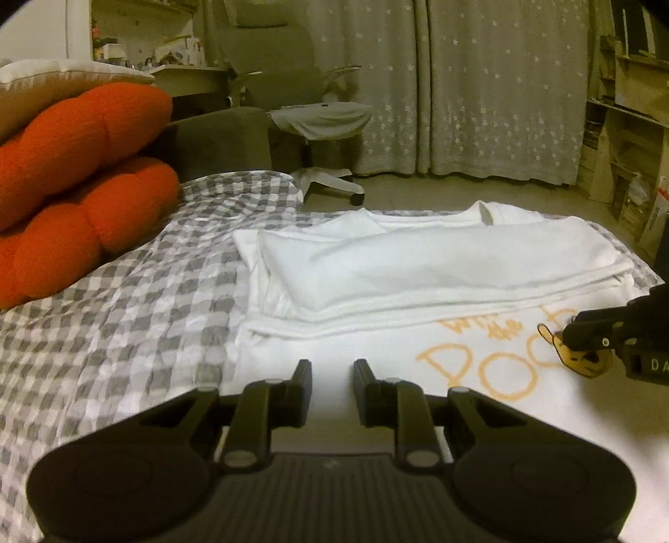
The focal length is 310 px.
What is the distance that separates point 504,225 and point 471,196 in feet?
4.497

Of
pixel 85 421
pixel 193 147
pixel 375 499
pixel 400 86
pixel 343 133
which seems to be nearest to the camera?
pixel 375 499

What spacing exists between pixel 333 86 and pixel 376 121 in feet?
1.004

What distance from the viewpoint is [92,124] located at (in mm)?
242

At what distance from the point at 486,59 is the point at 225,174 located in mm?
1643

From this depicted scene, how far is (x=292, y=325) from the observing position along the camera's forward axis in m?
0.174

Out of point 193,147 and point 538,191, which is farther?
point 538,191

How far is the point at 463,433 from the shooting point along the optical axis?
0.236ft

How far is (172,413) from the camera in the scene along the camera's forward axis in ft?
0.252

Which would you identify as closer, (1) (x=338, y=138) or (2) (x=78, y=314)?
(2) (x=78, y=314)

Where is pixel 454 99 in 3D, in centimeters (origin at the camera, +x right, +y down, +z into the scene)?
(67.1, -106.4, 135.9)

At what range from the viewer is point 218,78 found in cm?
114.4

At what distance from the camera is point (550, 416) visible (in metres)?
0.124

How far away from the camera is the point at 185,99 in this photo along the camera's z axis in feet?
4.021

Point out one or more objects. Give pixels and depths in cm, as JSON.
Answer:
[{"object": "gingham bed", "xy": [126, 301], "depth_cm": 22.7}]

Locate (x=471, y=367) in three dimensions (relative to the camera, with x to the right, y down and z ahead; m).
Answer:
(0.078, 0.040, 0.158)

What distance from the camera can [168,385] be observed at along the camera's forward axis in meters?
0.157

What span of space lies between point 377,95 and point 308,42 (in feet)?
1.559
